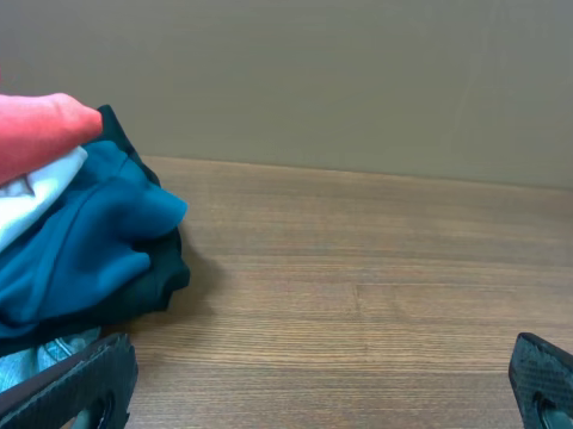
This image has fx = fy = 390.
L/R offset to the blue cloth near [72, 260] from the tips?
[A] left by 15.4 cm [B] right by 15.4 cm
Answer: [A]
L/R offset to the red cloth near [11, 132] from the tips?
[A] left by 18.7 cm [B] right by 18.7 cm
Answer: [A]
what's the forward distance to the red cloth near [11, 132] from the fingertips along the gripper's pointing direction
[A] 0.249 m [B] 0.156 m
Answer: [B]
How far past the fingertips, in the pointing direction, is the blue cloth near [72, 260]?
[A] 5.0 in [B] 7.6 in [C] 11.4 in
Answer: [A]
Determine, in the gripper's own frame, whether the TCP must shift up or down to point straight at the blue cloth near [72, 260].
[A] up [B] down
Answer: [B]
